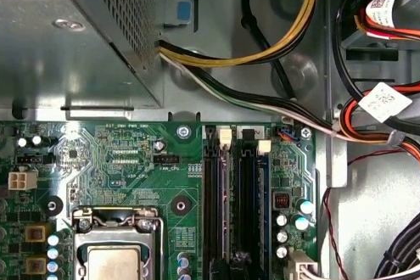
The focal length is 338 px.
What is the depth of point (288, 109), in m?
0.20
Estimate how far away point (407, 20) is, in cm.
16.1
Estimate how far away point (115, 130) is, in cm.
20.0
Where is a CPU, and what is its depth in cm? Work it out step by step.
Position in the image: (113, 272)
Opposite edges: (85, 274), (141, 274)
Size in pixels = 141 - 85 = 56 px
Physical size ~ 3.1 cm
Depth = focal length * physical size / size in pixels = 338 * 3.1 / 56 = 18.7 cm
